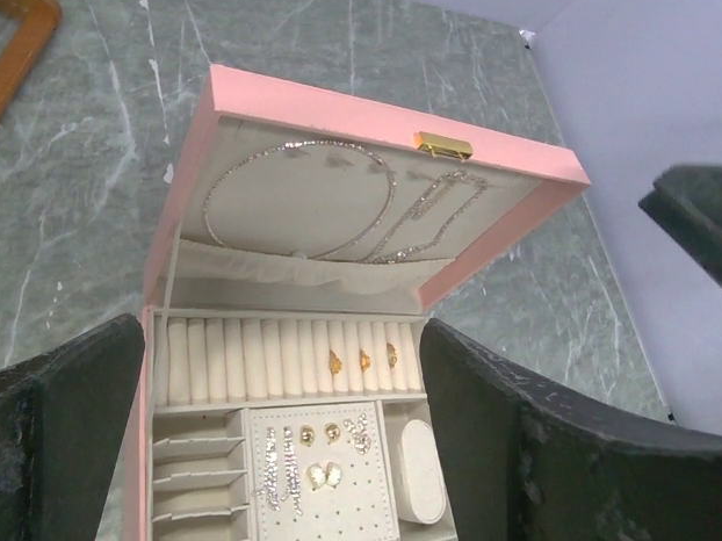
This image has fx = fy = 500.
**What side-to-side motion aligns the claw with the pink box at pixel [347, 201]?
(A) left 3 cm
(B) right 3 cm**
B

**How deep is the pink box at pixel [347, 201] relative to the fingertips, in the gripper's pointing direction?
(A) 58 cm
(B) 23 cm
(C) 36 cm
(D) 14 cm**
D

